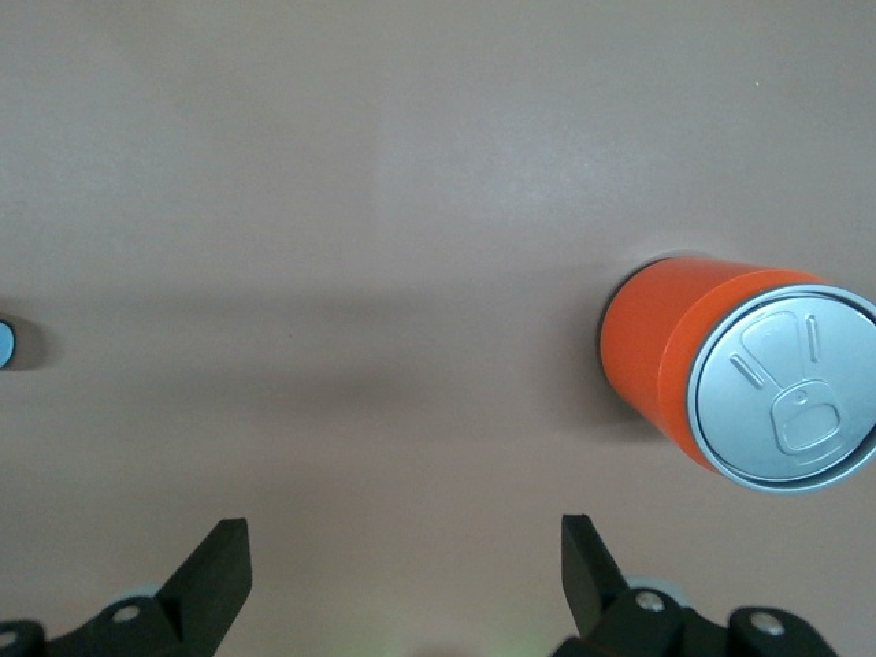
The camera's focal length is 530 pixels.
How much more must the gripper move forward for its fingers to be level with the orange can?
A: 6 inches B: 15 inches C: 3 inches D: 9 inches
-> D
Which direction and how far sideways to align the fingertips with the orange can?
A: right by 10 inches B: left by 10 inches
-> A
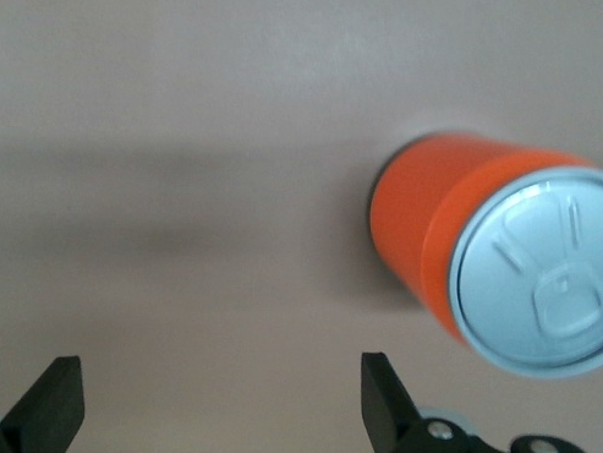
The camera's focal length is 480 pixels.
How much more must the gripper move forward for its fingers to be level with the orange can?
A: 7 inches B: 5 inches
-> A
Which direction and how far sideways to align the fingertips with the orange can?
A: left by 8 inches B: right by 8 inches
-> B
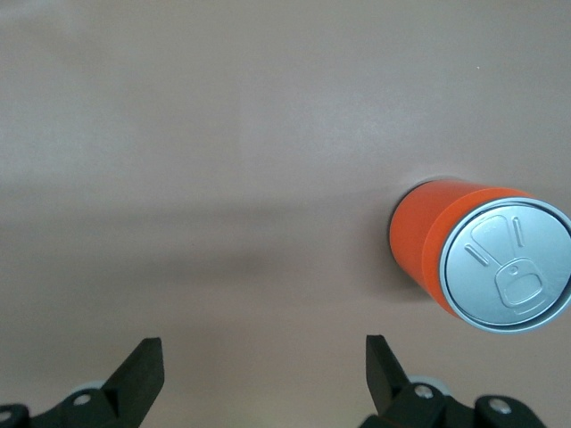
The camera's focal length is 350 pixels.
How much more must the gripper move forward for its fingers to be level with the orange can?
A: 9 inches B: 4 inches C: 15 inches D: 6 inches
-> A
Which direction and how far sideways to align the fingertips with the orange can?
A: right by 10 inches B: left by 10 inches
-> A
